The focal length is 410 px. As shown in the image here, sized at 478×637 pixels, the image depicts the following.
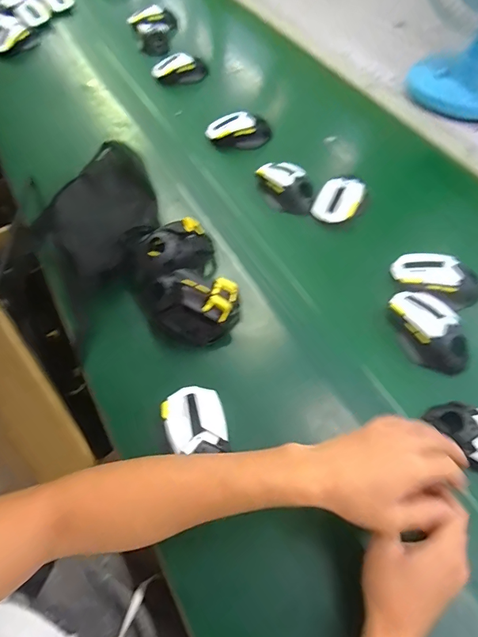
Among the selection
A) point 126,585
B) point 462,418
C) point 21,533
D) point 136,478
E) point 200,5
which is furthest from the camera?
point 200,5

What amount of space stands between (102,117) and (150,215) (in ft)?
1.051

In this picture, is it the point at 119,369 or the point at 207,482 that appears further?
the point at 119,369

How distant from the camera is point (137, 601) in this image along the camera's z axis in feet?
1.537

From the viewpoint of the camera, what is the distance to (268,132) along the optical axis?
2.439 feet

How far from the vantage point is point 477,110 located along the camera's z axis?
0.763 m

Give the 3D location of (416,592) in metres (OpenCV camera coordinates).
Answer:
(0.140, 0.217, 0.322)

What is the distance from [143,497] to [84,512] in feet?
0.155

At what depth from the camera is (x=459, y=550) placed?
33.6 cm

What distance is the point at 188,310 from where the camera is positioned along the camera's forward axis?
502 mm

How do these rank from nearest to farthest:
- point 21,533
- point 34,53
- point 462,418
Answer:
point 21,533, point 462,418, point 34,53

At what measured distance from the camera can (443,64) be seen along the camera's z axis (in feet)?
2.509

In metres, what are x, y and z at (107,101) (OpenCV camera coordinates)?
(-0.263, -0.434, 0.812)

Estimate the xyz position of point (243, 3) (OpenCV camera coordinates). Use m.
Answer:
(0.013, -0.927, 1.196)

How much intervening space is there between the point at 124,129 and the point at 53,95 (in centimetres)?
24.5

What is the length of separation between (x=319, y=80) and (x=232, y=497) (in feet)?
4.490

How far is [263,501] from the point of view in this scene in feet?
1.102

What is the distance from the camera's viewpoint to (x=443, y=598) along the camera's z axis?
0.325 meters

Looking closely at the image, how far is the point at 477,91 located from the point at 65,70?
845 millimetres

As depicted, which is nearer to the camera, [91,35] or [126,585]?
[126,585]

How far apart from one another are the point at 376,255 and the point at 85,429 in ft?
1.897

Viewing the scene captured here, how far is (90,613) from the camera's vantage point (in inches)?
18.39

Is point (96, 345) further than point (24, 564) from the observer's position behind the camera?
Yes
